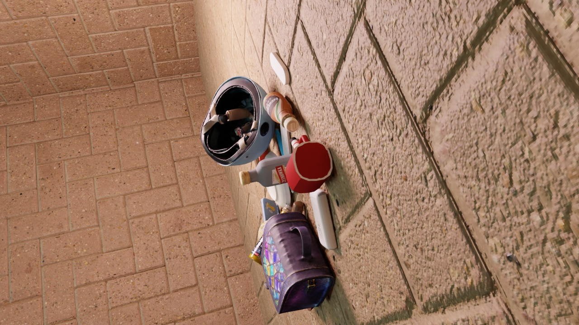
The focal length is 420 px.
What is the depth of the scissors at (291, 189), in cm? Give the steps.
Edge pixels: (281, 142), (290, 192)
Physical size across the view ~ 14.8 cm
Size in the image = sqrt((290 - 281)**2 + (192 - 142)**2) = 51 px
Distance from the camera = focal length * physical size / size in the image = 420 * 14.8 / 51 = 121.9 cm
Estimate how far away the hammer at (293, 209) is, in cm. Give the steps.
Edge pixels: (304, 203), (264, 283)
Physical size across the view ~ 25.7 cm
Size in the image = sqrt((304 - 264)**2 + (283 - 203)**2) = 89 px
Distance from the camera = focal length * physical size / size in the image = 420 * 25.7 / 89 = 121.3 cm
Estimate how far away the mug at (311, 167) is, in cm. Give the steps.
Edge pixels: (306, 135), (306, 193)
Physical size across the view ~ 12.2 cm
Size in the image = 193 - 135 = 58 px
Distance from the camera = focal length * physical size / size in the image = 420 * 12.2 / 58 = 88.3 cm
